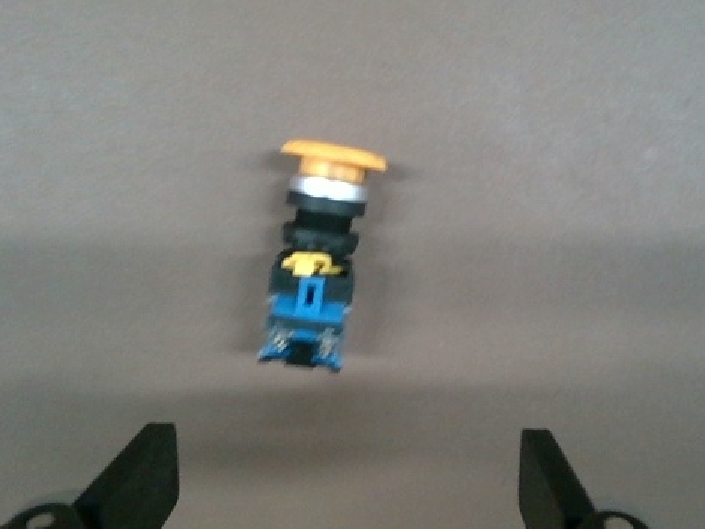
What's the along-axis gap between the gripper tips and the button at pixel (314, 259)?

3.6 centimeters

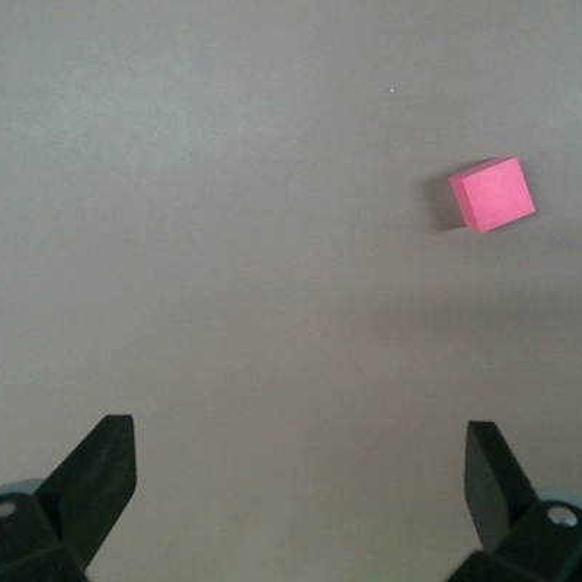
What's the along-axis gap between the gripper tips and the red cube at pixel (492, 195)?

41.1 centimeters

